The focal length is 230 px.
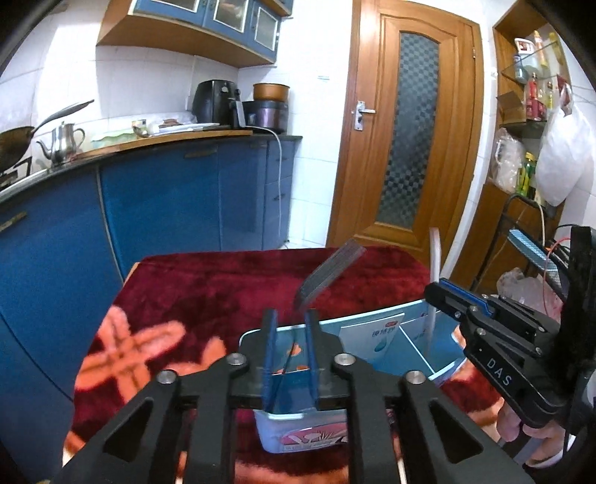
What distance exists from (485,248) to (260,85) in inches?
60.55

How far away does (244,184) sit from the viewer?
993mm

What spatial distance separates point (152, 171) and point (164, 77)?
0.780m

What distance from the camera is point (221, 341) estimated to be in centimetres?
24.1

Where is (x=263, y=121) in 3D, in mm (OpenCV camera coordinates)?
(-166, -763, 1154)

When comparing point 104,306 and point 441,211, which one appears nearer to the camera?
point 104,306

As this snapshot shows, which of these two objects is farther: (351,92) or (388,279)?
(351,92)

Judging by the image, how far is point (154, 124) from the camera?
80.4 centimetres

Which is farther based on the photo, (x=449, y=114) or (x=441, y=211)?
(x=441, y=211)

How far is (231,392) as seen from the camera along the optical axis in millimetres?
62

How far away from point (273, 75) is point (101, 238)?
1.452m

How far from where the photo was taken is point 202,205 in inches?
30.47

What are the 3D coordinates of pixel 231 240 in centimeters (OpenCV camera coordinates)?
(-28.1, -6.5, 103.4)

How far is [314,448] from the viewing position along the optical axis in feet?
0.468

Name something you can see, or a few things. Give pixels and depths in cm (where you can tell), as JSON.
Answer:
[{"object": "red patterned cloth", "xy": [223, 283], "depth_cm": 33.3}, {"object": "wooden door", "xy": [406, 123], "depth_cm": 104.5}, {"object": "light blue divided box", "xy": [376, 320], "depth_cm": 16.0}, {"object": "grey clear plastic utensil", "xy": [329, 273]}]

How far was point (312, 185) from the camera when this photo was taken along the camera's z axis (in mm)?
1496

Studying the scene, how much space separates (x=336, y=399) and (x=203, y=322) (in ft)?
0.784

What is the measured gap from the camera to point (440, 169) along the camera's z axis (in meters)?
1.101
